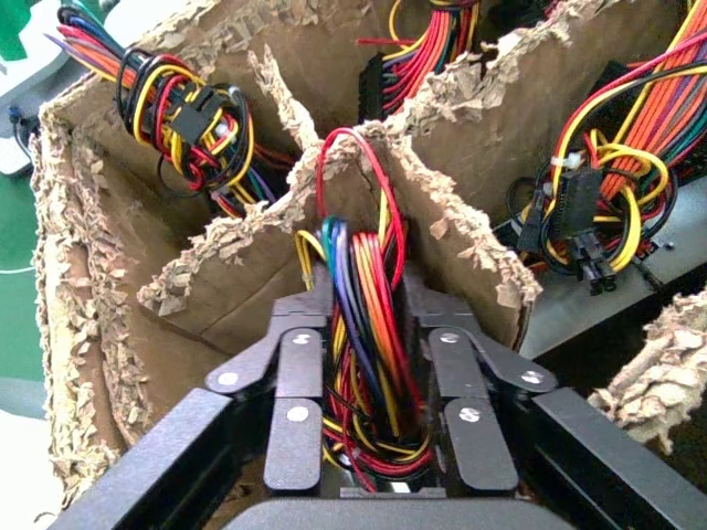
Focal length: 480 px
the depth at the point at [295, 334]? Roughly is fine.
Approximately 0.11 m.

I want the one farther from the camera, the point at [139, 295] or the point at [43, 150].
The point at [43, 150].

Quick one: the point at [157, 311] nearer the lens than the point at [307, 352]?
No.

